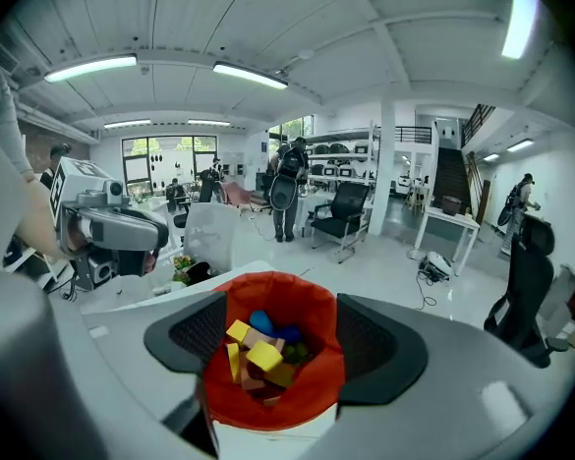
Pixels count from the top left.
Q1. Judge whether the spot at (x=316, y=171) lies more than 1.3m away from the camera.
A1. yep

Q2. The spot at (x=353, y=269) is how far from the camera? Report lengths in metres.
A2. 1.75m

Q3. Give the depth of the spot at (x=399, y=272) relative to the camera. Report lengths in metres.
A3. 1.65m

Q4. Compute the depth of the spot at (x=312, y=102) in camera coordinates. Report lengths in metres.
A4. 2.64m

